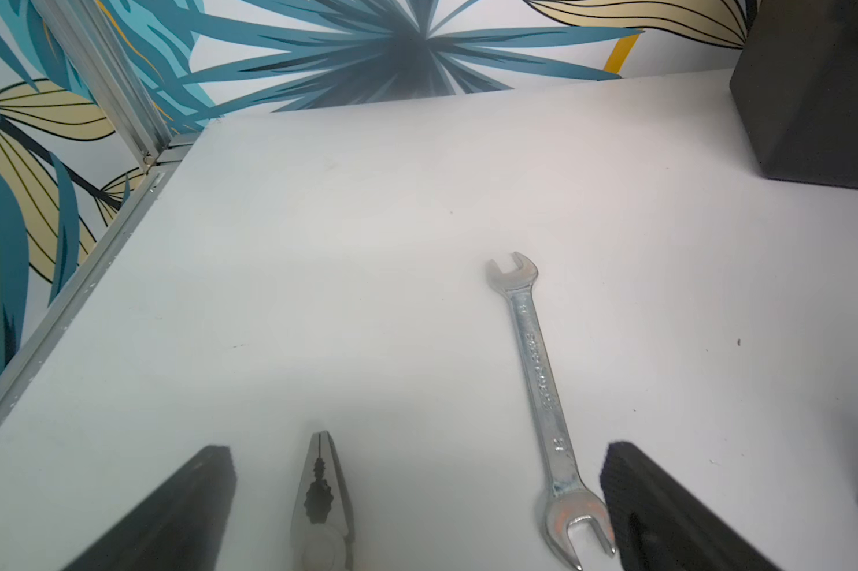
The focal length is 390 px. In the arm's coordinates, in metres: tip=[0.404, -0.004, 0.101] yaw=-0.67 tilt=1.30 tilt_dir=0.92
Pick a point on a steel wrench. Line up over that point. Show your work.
Steel wrench: pixel (572, 506)
Where the gripper would land: (430, 547)
Gap right in the picture ≈ 0.058 m
Gap up in the picture ≈ 0.012 m
Picture right, in the arm's axes = (cos(yaw), sin(yaw)) = (cos(-0.67), sin(-0.67)) = (0.784, -0.621)
Picture up, in the arm's axes = (-sin(yaw), cos(yaw)) = (0.621, 0.784)
Move = gap right * picture right + gap up * picture up = 0.058 * (0.784, -0.621) + 0.012 * (0.621, 0.784) = (0.053, -0.027) m
Target = tip + move = (0.404, -0.004) + (0.053, -0.027) = (0.457, -0.031) m
Length of the move = sqrt(0.053^2 + (-0.027)^2) = 0.059 m
Already lined up (within 0.02 m)? 0.059 >= 0.02, so no
